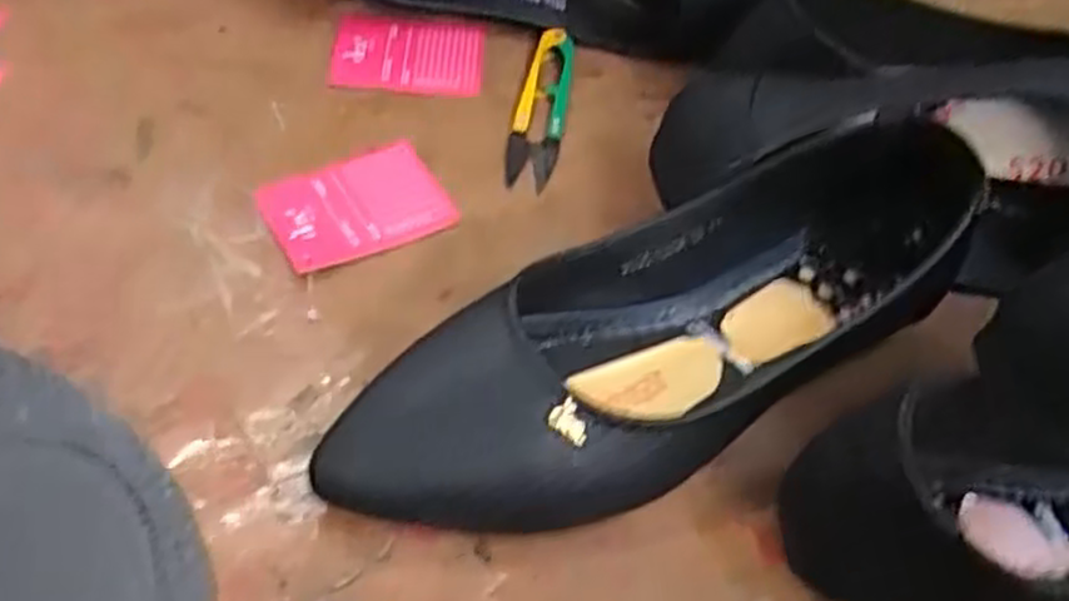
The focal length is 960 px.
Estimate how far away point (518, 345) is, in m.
0.321
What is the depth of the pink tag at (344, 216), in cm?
41.0
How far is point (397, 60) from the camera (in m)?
0.472
